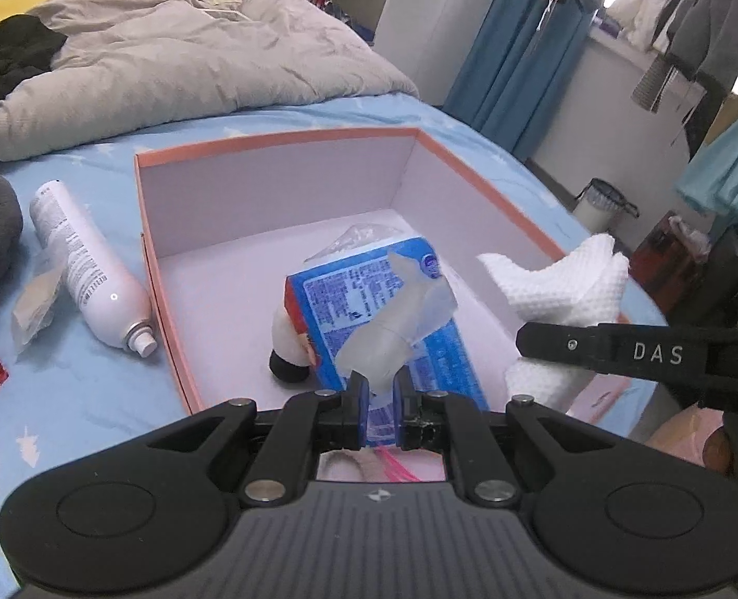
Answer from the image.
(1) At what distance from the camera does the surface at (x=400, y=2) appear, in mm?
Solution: 1428 mm
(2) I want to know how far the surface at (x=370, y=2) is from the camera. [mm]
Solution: 1457 mm
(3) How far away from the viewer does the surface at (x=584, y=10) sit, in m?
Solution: 0.87 m
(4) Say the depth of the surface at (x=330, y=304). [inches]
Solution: 9 in
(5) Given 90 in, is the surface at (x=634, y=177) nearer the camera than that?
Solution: yes
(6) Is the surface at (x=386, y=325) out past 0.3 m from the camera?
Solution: no
